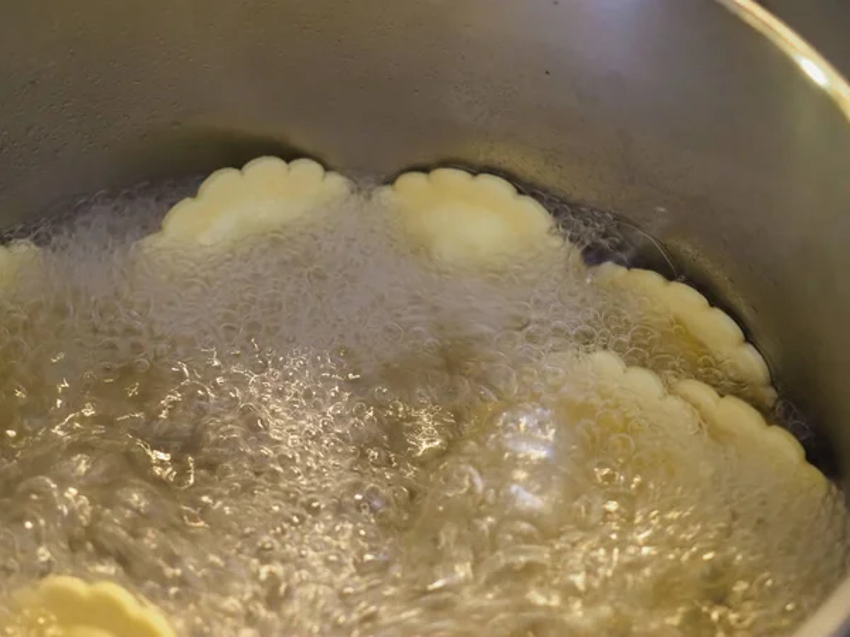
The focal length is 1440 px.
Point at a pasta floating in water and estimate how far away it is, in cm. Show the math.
Pixel: (472, 218)
Edges: (387, 196), (563, 242)
Size in pixels = √((563 − 387)² + (242 − 196)²) = 182 px
Physical size ≈ 6.3 cm
Depth = focal length × physical size ÷ size in pixels = 1440 × 6.3 ÷ 182 = 49.8 cm
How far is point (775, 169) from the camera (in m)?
0.447
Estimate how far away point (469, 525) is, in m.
0.443
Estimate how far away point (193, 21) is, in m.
0.482
